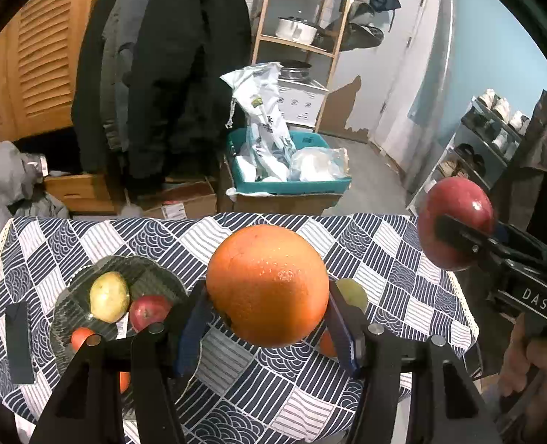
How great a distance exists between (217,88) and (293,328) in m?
0.585

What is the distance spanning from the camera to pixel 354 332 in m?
0.074

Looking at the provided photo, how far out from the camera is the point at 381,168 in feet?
5.368

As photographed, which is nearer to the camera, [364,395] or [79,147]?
[364,395]

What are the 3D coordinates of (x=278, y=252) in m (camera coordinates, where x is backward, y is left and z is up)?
(-0.092, -0.002, -0.012)

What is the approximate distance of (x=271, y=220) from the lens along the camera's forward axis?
438 mm

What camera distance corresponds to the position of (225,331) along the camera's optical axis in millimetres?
281

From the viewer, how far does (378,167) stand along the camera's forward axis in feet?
5.331

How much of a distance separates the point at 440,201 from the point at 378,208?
1.237 meters

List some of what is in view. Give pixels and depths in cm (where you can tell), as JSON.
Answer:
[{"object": "shoe rack", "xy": [487, 139]}, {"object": "teal crate", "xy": [288, 187], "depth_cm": 59.7}]

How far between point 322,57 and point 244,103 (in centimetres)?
71.4

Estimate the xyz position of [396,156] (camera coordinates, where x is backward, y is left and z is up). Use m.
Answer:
(-1.684, -1.061, 0.564)

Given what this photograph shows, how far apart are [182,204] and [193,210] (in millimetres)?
48

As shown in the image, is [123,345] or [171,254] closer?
[123,345]

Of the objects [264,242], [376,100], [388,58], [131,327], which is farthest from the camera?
[376,100]

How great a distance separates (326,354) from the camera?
289 mm

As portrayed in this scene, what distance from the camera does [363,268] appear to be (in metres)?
0.444

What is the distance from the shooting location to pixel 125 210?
0.800 metres
